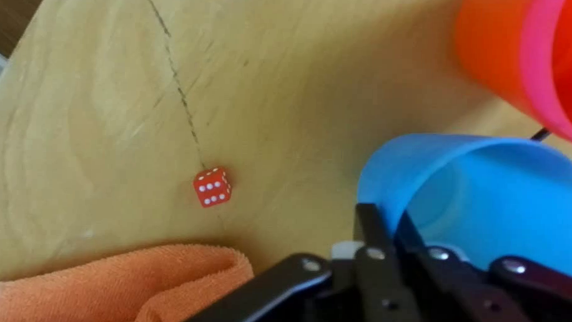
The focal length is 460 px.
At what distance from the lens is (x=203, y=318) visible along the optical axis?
0.10 m

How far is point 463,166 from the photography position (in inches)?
8.63

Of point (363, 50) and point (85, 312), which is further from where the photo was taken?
point (85, 312)

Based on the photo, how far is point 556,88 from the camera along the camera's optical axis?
0.22 meters

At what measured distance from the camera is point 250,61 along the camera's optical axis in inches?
9.03

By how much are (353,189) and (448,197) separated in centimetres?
5.0

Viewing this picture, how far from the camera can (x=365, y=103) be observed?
237mm

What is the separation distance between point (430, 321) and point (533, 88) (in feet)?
0.28

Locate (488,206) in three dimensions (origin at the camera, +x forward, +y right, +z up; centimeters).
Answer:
(20.1, 9.0, -2.0)

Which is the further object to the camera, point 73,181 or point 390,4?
point 73,181

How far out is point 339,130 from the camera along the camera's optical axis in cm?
24.1

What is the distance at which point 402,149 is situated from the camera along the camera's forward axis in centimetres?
19.3

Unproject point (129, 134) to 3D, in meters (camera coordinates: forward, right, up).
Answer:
(0.239, -0.080, 0.014)

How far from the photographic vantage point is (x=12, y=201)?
0.25 m

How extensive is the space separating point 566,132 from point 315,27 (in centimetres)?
12.4

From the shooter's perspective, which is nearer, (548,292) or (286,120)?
(548,292)

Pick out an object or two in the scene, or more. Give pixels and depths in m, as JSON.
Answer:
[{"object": "pink cup", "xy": [539, 59], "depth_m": 0.140}, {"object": "blue cup", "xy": [522, 196], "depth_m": 0.184}, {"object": "red die", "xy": [213, 187], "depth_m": 0.232}, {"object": "orange cup", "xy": [486, 34], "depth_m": 0.183}]

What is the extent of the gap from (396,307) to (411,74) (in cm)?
16.3
